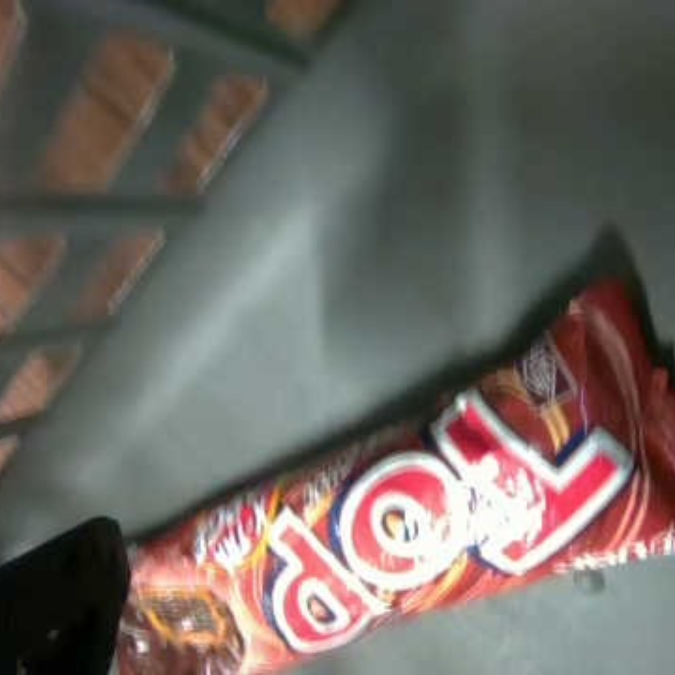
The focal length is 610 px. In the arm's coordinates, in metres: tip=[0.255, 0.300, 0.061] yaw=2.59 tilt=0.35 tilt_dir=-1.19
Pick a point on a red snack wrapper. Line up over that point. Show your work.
Red snack wrapper: pixel (546, 480)
Where the gripper would land: (437, 492)
Error right in the picture ~ 0.020 m
Error up in the picture ~ 0.005 m
Picture right, in the arm's axes = (cos(yaw), sin(yaw)) = (cos(2.59), sin(2.59)) = (-0.852, 0.524)
Picture up, in the arm's axes = (-sin(yaw), cos(yaw)) = (-0.524, -0.852)
Move = error right * picture right + error up * picture up = 0.020 * (-0.852, 0.524) + 0.005 * (-0.524, -0.852) = (-0.020, 0.006) m
Target = tip + move = (0.255, 0.300) + (-0.020, 0.006) = (0.235, 0.306) m
Distance to move = sqrt((-0.020)**2 + 0.006**2) = 0.021 m
Already lined up (within 0.02 m)? 0.021 >= 0.02, so no
